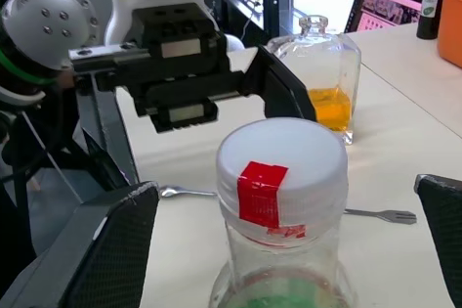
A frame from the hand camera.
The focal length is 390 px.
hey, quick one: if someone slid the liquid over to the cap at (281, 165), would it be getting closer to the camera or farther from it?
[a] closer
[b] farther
[a]

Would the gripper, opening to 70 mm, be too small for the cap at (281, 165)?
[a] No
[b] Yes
[a]

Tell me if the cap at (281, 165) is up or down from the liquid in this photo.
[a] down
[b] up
[a]

